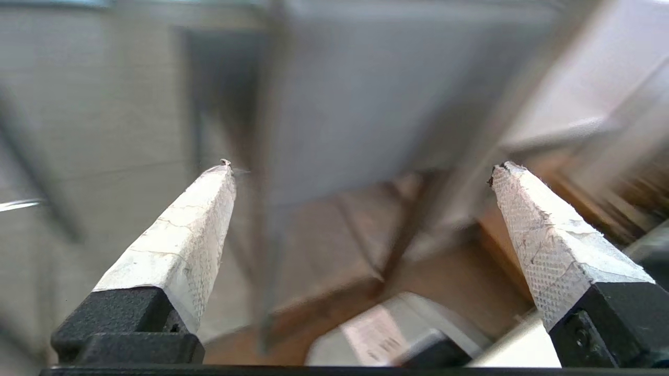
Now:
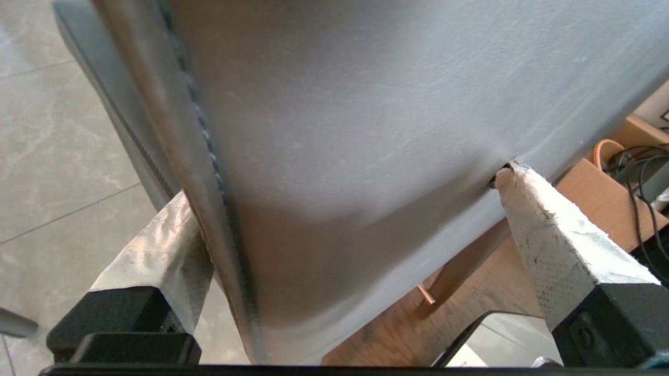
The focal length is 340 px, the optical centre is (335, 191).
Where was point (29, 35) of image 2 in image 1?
[151, 40]
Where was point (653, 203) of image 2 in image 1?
hidden
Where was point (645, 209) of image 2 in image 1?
hidden
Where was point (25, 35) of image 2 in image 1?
[149, 39]
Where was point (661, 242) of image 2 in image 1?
hidden
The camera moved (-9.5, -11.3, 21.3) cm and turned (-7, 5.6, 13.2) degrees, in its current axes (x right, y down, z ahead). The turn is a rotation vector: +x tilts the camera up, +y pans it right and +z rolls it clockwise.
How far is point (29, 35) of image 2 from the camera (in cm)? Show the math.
Match in image 1: (151, 40)
Lens distortion: small
With the camera's turn undone = (151, 40) rotated by (7, -5.6, -13.2) degrees = (53, 33)
Shift in x = 53 - 29 = 24 px
Pixels from centre = 53 - 335 = -282 px
Depth = (focal length * move right - pixels from centre * move ahead) / shift = (340 * (-9.5) - (-282) * 21.3) / 24 = (-3230 - (-6006.6)) / 24 = 2776.6 / 24 = 115.7 cm
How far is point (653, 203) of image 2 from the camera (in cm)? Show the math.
Match in image 1: hidden, so can't triangulate
Depth by eye: about 74.9 cm
